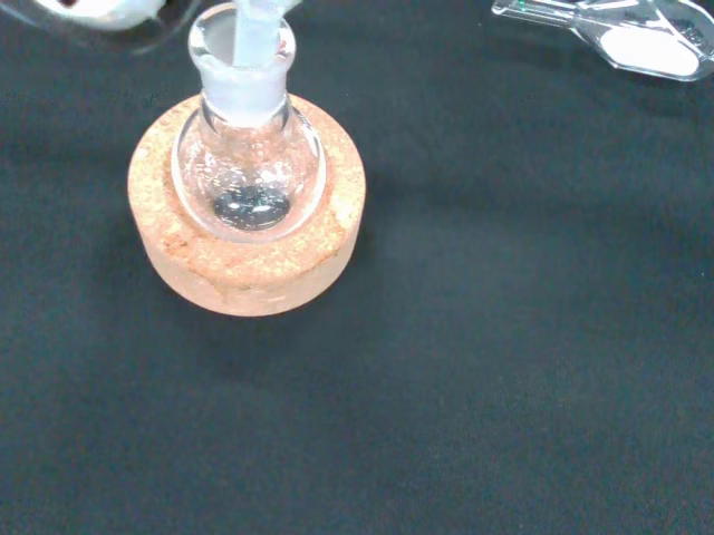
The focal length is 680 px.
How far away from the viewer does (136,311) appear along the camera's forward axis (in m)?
0.232

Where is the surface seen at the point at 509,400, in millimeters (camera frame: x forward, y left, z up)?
(235, -51, -46)

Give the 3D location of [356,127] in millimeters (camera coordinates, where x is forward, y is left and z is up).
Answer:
(280, 2, 58)

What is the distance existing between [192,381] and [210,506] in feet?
0.130

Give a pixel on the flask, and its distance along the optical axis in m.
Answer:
(248, 167), 0.210 m

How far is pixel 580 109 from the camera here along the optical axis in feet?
0.986

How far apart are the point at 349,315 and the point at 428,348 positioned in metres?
0.030

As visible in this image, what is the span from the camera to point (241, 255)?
8.47 inches

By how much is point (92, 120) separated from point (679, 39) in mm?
258

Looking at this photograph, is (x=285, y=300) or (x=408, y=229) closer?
(x=285, y=300)

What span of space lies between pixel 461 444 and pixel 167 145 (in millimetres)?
139

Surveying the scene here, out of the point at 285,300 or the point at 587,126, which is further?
the point at 587,126

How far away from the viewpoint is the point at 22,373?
21.8 centimetres

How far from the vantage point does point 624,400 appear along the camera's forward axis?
241 millimetres

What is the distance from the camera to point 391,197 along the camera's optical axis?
26.7 cm

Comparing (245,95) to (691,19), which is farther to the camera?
(691,19)

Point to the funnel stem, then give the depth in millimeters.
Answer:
(254, 28), 174 millimeters

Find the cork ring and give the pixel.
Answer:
(250, 269)

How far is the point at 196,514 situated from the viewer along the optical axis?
20.6 cm

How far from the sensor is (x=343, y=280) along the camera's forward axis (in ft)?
0.813
